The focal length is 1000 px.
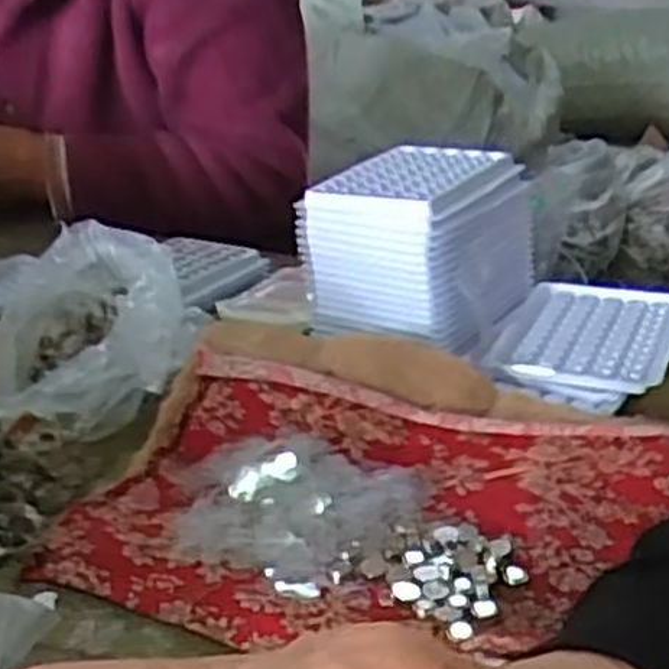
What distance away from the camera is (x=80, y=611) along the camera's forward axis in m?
0.42

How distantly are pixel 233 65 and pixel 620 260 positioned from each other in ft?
2.94

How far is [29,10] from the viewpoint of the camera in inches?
41.59

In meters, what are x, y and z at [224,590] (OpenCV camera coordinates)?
(-0.045, 0.106, 0.410)

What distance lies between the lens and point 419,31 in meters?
2.13

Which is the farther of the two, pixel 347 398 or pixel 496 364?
pixel 496 364

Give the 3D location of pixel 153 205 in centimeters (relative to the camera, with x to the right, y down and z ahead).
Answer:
(-18.5, -13.1, 103.8)

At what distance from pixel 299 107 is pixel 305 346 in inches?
21.14

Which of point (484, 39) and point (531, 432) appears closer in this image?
point (531, 432)

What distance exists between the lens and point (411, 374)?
528 millimetres

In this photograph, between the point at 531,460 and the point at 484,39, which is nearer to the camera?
the point at 531,460

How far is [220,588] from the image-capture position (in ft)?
1.35

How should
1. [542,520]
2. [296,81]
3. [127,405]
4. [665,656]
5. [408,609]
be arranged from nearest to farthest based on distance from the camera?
1. [665,656]
2. [408,609]
3. [542,520]
4. [127,405]
5. [296,81]

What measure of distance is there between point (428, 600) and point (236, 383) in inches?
6.75

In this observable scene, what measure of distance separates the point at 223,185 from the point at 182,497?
23.56 inches

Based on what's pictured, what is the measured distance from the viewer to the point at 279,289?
0.74 m

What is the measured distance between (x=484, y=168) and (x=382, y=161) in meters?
0.07

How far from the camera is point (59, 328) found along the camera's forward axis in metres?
0.63

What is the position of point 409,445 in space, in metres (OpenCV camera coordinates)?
(0.038, 0.057, 0.505)

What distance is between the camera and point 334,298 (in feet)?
2.00

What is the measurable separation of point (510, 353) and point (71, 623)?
290 millimetres

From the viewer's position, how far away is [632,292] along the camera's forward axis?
0.64 metres

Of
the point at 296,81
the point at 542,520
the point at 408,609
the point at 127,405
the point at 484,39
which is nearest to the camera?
the point at 408,609
